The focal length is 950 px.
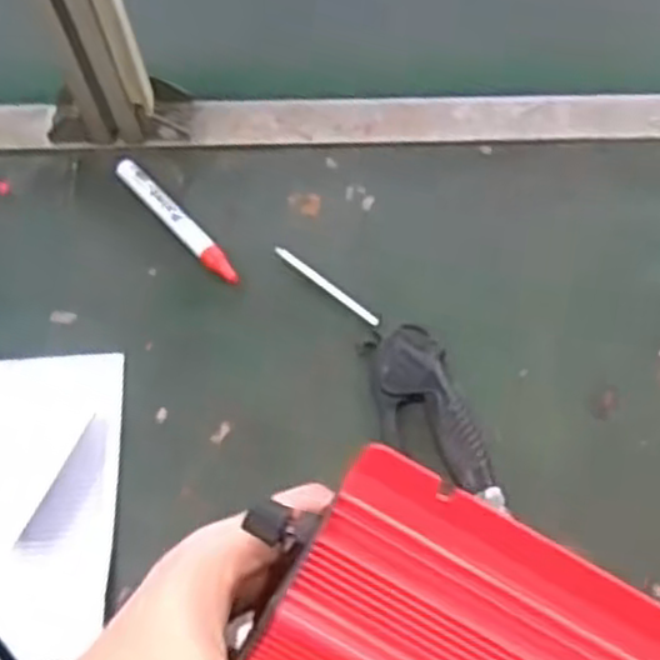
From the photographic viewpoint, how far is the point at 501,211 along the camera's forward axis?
2.292 feet

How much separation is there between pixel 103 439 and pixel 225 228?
0.577 ft

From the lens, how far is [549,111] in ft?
2.38

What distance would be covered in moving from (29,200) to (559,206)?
40.2cm

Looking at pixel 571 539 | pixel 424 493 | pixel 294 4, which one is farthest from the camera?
pixel 294 4

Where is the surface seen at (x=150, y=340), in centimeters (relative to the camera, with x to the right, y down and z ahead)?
(-12.9, 0.8, 69.0)

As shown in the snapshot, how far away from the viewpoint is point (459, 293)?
26.66 inches

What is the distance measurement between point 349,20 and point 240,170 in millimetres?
400

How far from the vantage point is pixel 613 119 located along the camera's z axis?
2.344 ft

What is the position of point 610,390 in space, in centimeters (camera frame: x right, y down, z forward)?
(19.2, 4.1, 64.5)

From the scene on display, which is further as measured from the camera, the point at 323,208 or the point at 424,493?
the point at 323,208

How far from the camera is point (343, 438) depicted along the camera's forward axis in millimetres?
645

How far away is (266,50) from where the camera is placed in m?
1.01

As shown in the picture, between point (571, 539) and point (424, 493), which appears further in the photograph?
point (571, 539)

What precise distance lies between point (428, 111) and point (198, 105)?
0.18m

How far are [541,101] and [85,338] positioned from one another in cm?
38.5

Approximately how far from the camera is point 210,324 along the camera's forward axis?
688 millimetres

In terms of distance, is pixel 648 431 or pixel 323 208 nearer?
pixel 648 431

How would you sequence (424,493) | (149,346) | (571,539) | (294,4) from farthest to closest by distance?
(294,4), (149,346), (571,539), (424,493)

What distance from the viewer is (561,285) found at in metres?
0.67

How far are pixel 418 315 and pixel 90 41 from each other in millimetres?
285

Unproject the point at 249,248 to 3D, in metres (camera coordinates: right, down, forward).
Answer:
(-0.058, -0.059, 0.697)

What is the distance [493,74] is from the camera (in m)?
1.12
